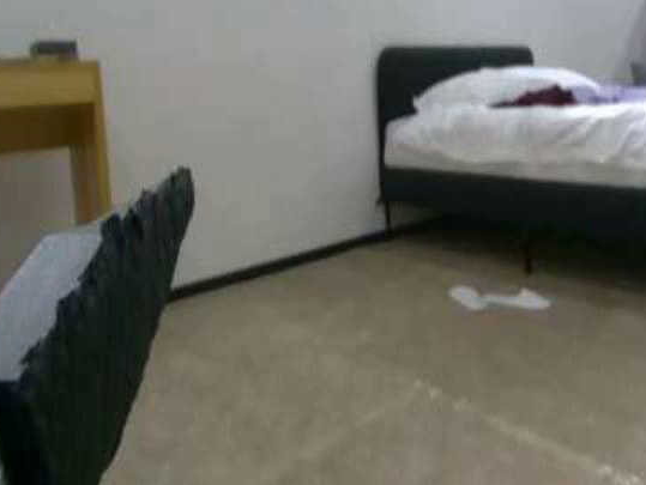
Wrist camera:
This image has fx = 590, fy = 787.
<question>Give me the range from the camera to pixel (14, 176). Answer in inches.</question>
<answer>90.3 inches</answer>
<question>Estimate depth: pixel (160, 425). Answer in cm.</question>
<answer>165.0 centimeters</answer>
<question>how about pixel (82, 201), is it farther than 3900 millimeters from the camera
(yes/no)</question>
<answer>no</answer>
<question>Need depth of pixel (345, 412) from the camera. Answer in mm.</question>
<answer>1599 millimeters</answer>
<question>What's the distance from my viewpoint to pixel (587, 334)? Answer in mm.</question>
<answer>1839 millimeters</answer>
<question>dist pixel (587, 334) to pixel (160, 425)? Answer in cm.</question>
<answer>131.7 centimeters</answer>
